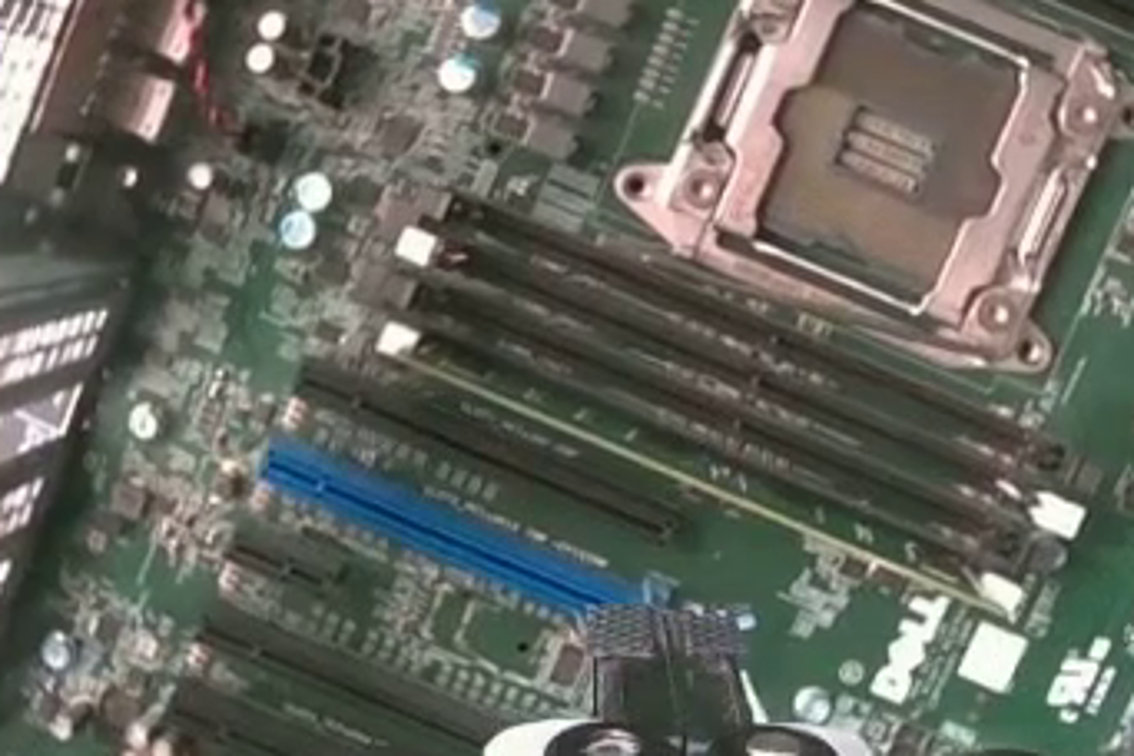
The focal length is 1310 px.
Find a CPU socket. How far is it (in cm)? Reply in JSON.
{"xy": [893, 140], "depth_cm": 28.8}
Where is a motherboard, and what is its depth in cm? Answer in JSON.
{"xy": [774, 167], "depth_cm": 28.7}
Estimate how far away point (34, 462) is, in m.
0.28
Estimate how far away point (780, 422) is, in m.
0.29
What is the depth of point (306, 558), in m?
0.29
